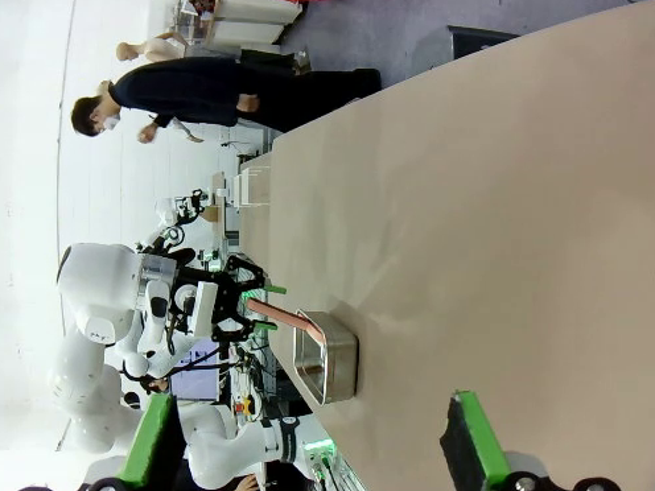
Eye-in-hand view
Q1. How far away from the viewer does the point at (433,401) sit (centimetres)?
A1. Roughly 51.1 cm

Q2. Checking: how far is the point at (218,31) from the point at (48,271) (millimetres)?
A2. Roughly 2979 mm

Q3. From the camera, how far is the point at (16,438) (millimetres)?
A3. Roughly 4300 mm

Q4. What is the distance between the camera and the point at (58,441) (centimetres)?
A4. Roughly 447.1 cm

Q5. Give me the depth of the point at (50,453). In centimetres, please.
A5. Roughly 430.4 cm

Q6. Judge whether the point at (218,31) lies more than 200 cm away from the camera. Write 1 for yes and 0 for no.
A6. 1

